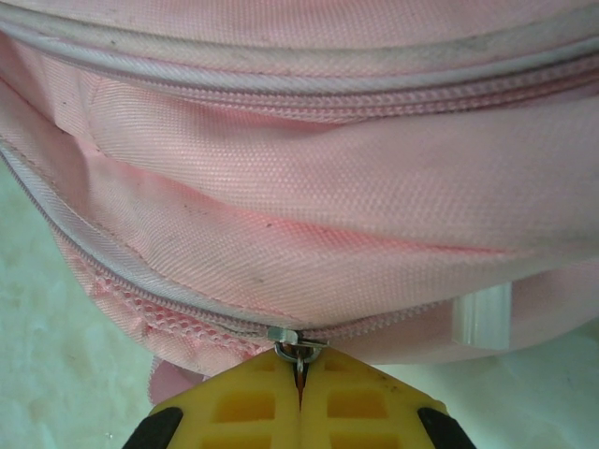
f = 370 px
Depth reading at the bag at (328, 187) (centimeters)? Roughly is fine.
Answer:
about 7 centimeters
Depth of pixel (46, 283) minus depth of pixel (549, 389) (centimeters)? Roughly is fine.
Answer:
about 8 centimeters
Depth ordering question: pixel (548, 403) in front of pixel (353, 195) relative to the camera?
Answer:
no
